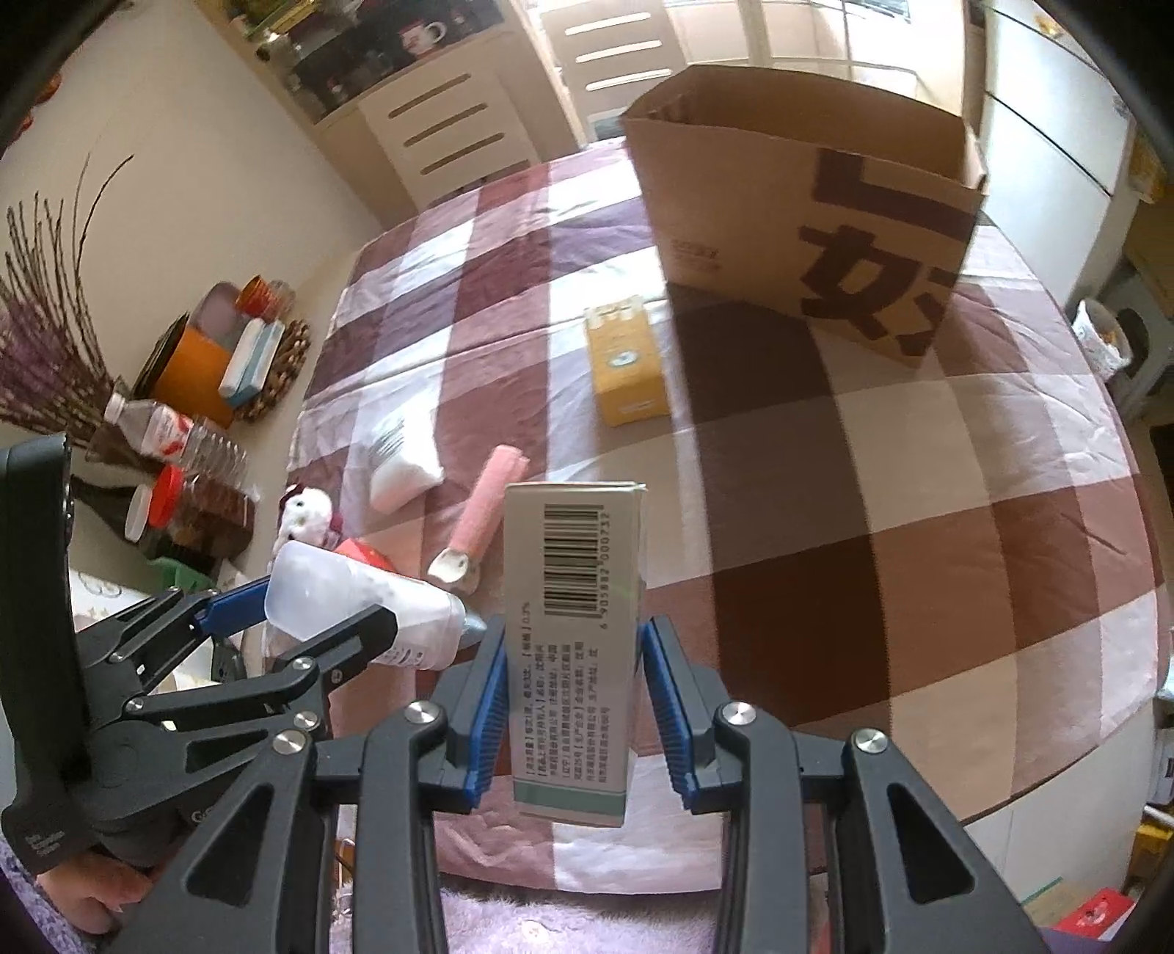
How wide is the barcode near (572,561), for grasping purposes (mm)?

13 millimetres

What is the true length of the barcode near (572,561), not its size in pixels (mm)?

25 millimetres

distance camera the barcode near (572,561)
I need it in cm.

10.1 centimetres

